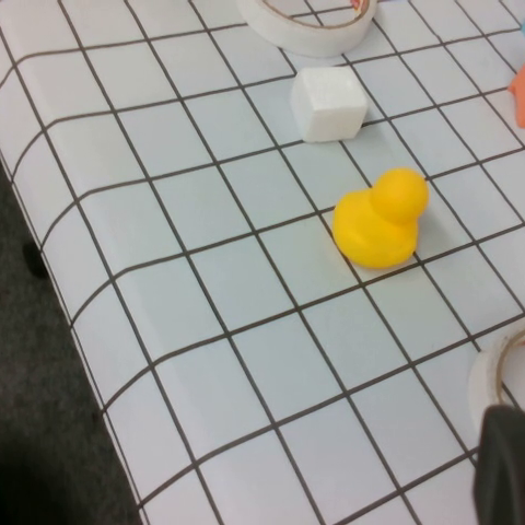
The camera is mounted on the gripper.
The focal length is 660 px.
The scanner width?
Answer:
Not in view
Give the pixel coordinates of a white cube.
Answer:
<326, 103>
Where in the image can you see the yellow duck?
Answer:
<382, 219>
